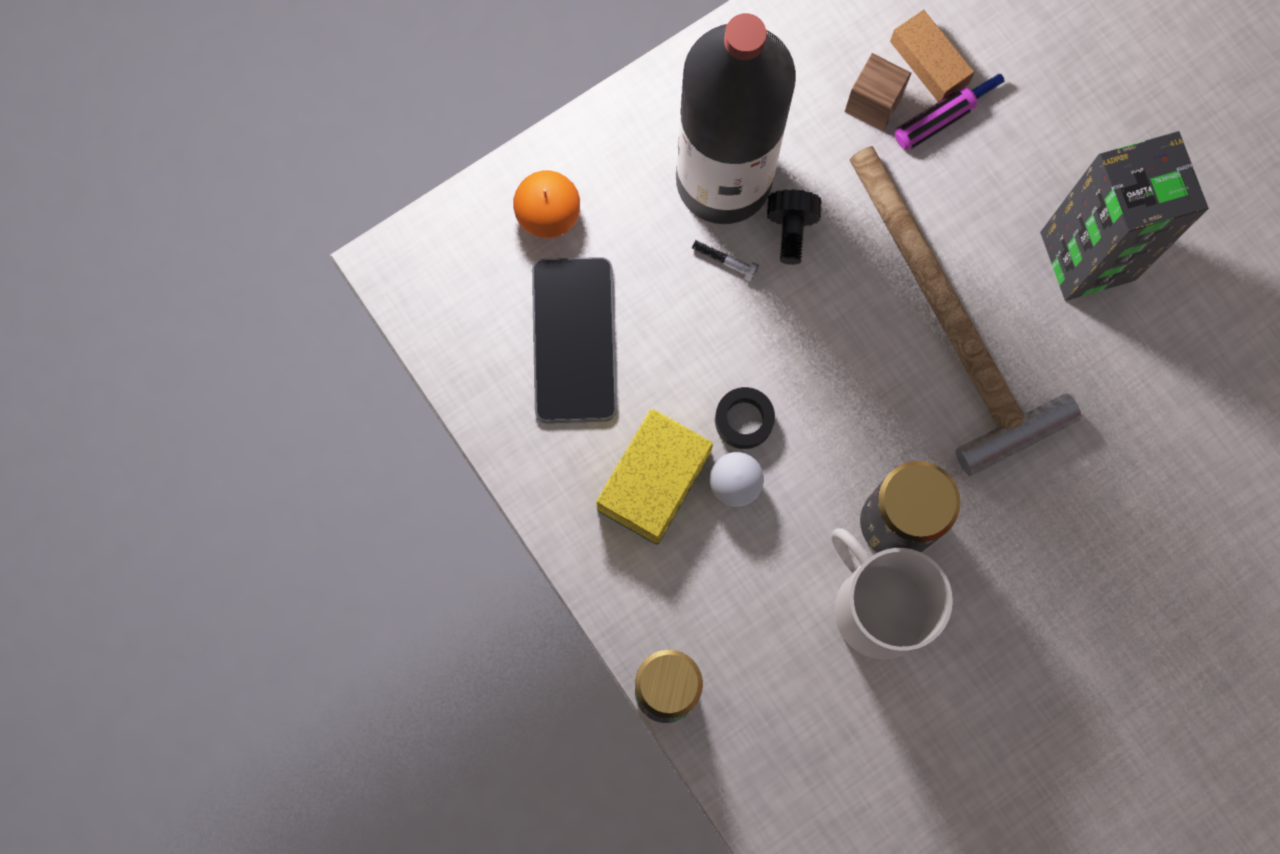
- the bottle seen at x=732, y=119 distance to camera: 1.3 m
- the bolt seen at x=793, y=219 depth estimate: 1.5 m
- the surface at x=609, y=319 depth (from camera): 1.5 m
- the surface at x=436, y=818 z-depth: 2.3 m
